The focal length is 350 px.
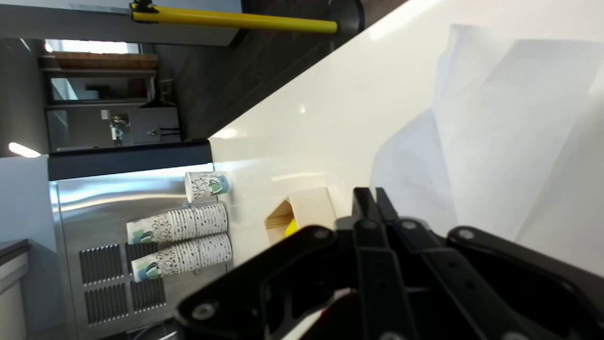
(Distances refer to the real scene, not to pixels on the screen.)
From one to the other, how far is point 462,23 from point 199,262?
0.959 m

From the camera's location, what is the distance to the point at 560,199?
9.39 inches

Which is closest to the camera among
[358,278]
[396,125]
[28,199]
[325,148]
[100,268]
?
[358,278]

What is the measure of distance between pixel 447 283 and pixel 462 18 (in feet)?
0.892

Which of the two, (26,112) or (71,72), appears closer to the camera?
(26,112)

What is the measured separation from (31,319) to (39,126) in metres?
6.428

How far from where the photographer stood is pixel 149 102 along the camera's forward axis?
7.260m

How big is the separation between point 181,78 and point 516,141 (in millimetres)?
7081

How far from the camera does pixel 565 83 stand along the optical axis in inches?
8.97

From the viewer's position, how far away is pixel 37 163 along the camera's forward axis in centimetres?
134.5

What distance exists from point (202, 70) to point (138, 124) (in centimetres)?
264.9

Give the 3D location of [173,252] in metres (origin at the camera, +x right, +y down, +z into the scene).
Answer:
(-0.386, 0.239, 1.017)

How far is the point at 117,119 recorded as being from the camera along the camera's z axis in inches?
270.30

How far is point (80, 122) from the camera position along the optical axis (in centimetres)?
656.8

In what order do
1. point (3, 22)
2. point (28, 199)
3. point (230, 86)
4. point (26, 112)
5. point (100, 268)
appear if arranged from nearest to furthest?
1. point (100, 268)
2. point (28, 199)
3. point (3, 22)
4. point (230, 86)
5. point (26, 112)

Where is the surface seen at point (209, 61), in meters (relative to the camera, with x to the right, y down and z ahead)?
(-1.299, -1.488, 4.705)

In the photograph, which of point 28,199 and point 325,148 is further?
point 28,199

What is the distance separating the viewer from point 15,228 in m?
1.315

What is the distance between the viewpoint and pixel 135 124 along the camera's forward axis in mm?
6908

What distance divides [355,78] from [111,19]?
2.817m

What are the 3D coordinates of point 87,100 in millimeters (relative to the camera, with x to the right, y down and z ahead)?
(-4178, -1349, 6647)

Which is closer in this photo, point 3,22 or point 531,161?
point 531,161

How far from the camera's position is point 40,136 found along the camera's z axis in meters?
6.330
